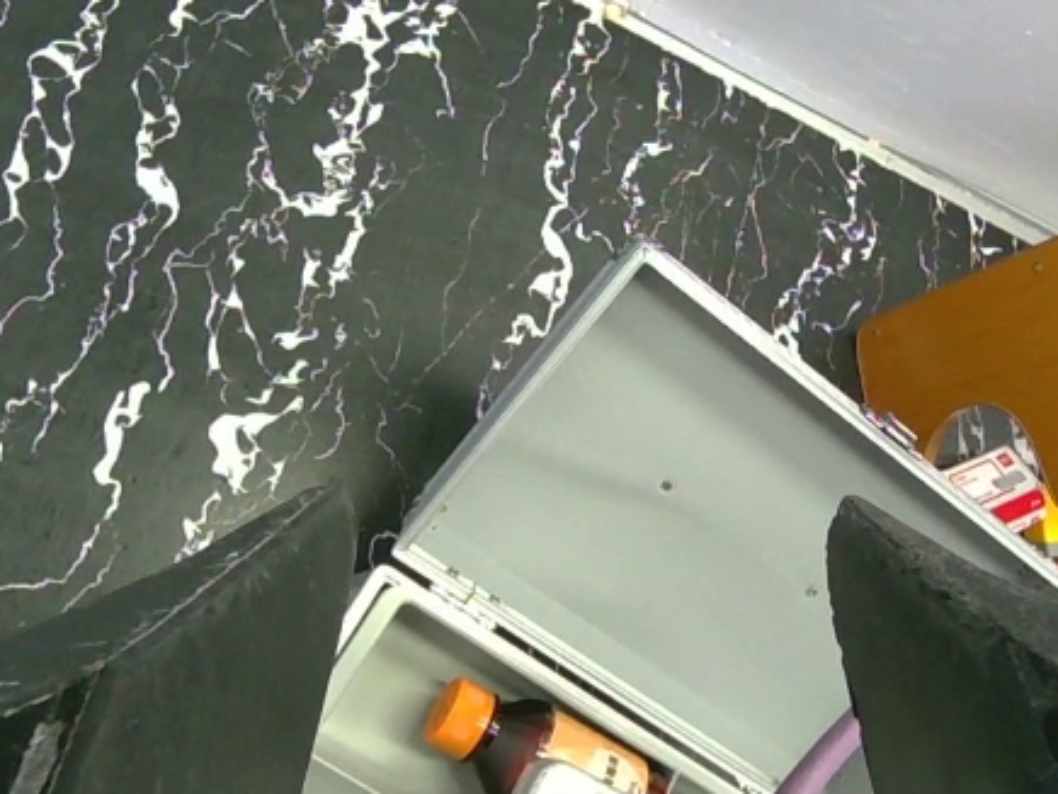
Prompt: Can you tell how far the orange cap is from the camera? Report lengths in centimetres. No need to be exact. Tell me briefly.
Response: Roughly 38 cm from the viewpoint.

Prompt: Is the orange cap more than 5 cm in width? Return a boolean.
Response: false

